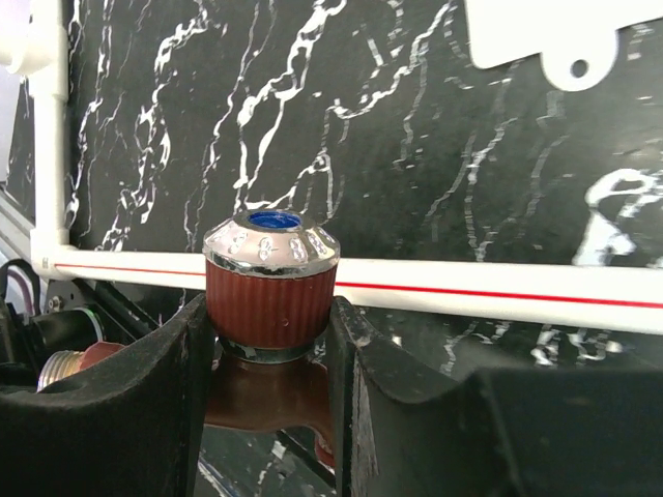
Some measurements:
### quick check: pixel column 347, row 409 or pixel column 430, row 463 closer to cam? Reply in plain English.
Between pixel column 347, row 409 and pixel column 430, row 463, the one closer to the camera is pixel column 430, row 463.

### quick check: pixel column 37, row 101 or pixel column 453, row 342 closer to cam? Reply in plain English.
Between pixel column 37, row 101 and pixel column 453, row 342, the one closer to the camera is pixel column 453, row 342.

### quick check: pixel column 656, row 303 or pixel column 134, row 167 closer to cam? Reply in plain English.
Between pixel column 656, row 303 and pixel column 134, row 167, the one closer to the camera is pixel column 656, row 303.

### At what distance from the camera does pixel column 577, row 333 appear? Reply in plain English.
The distance from the camera to pixel column 577, row 333 is 204 millimetres.

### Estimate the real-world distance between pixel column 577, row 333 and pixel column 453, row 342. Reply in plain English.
From pixel column 577, row 333 to pixel column 453, row 342 it is 55 millimetres.

